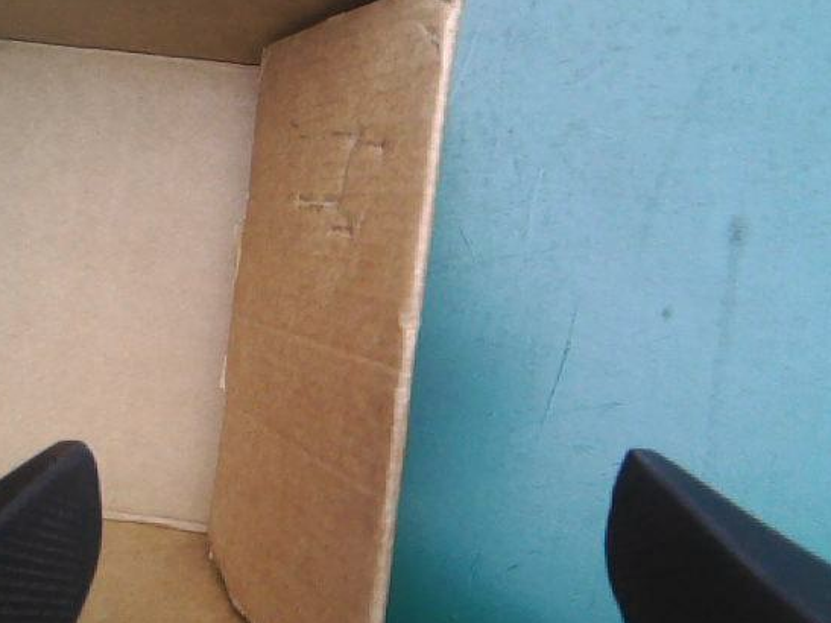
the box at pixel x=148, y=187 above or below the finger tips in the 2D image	above
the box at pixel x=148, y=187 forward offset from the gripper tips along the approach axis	18.2 centimetres
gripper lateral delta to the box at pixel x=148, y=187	left: 7.8 centimetres
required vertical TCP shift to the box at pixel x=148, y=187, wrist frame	up: 1.2 centimetres
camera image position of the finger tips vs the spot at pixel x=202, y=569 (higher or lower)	higher
